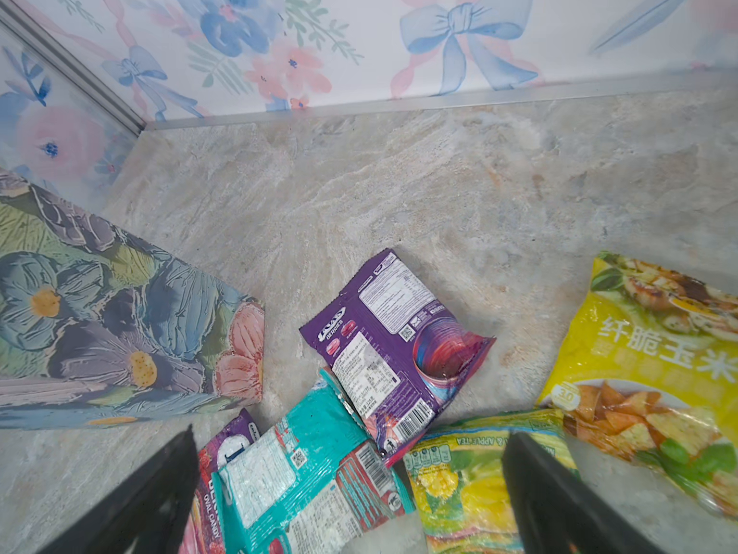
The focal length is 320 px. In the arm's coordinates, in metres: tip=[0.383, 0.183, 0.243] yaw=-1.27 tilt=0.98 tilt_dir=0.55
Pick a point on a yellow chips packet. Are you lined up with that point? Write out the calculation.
Yellow chips packet: at (686, 364)
Spot straight below the gripper: (432, 442)
Error right in the image ≈ 0.172 m
Error up in the image ≈ 0.043 m
Image right, in the arm's axes = (cos(yaw), sin(yaw)) = (cos(-1.27), sin(-1.27)) = (0.296, -0.955)
Image up, in the arm's axes = (-sin(yaw), cos(yaw)) = (0.955, 0.296)
Move = error right × image right + error up × image up = 0.172 × (0.296, -0.955) + 0.043 × (0.955, 0.296) = (0.092, -0.152) m
Target = tip + move = (0.383, 0.183) + (0.092, -0.152) = (0.475, 0.031) m
Length of the move = √(0.092² + (-0.152)²) = 0.178 m
Lined up (within 0.02 m)? 0.178 ≥ 0.02, so no
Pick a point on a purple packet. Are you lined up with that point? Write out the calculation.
Purple packet: at (400, 354)
Spot straight below the gripper: (432, 442)
Error right in the image ≈ -0.019 m
Error up in the image ≈ 0.067 m
Image right, in the arm's axes = (cos(yaw), sin(yaw)) = (cos(-1.27), sin(-1.27)) = (0.296, -0.955)
Image up, in the arm's axes = (-sin(yaw), cos(yaw)) = (0.955, 0.296)
Move = error right × image right + error up × image up = -0.019 × (0.296, -0.955) + 0.067 × (0.955, 0.296) = (0.058, 0.038) m
Target = tip + move = (0.383, 0.183) + (0.058, 0.038) = (0.441, 0.221) m
Length of the move = √(0.058² + 0.038²) = 0.069 m
Lined up (within 0.02 m)? 0.069 ≥ 0.02, so no
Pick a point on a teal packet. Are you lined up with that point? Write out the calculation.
Teal packet: at (307, 488)
Spot straight below the gripper: (432, 442)
Error right in the image ≈ -0.105 m
Error up in the image ≈ -0.032 m
Image right, in the arm's axes = (cos(yaw), sin(yaw)) = (cos(-1.27), sin(-1.27)) = (0.296, -0.955)
Image up, in the arm's axes = (-sin(yaw), cos(yaw)) = (0.955, 0.296)
Move = error right × image right + error up × image up = -0.105 × (0.296, -0.955) + (-0.032) × (0.955, 0.296) = (-0.062, 0.091) m
Target = tip + move = (0.383, 0.183) + (-0.062, 0.091) = (0.321, 0.274) m
Length of the move = √((-0.062)² + 0.091²) = 0.110 m
Lined up (within 0.02 m)? 0.110 ≥ 0.02, so no
